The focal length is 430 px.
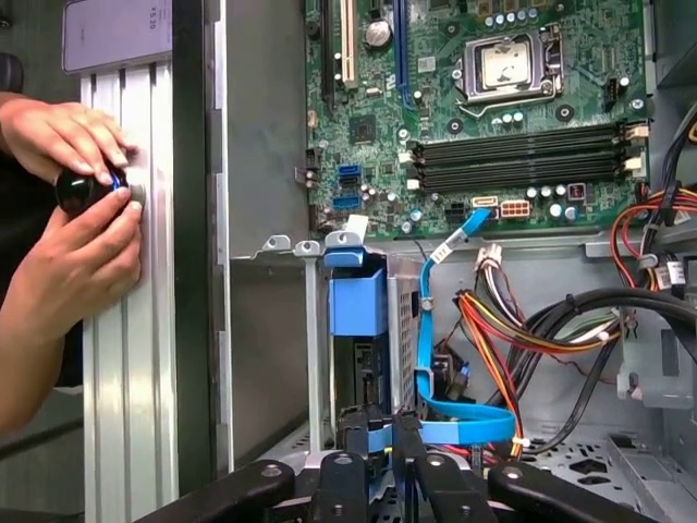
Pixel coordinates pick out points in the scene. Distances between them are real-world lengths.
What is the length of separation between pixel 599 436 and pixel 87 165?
1.605 feet

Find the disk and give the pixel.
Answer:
(357, 312)

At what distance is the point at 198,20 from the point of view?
0.212 meters

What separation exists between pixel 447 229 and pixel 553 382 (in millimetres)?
137

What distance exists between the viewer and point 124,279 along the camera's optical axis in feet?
1.390

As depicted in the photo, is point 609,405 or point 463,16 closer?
point 609,405

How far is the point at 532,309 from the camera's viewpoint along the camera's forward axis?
31.8 cm

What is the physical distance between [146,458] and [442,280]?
34.6cm

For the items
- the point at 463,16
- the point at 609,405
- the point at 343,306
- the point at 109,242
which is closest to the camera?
the point at 343,306

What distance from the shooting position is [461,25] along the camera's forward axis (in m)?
0.329

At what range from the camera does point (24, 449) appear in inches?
49.50

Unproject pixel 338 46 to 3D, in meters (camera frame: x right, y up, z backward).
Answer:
(-0.008, 0.182, -0.354)

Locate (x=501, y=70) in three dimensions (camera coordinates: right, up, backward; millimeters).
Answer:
(113, 144, -314)

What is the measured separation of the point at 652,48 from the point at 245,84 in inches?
10.97

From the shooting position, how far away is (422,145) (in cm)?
32.8

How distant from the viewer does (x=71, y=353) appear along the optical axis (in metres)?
0.482

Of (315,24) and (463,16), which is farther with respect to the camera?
(315,24)

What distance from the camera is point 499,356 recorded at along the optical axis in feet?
0.866
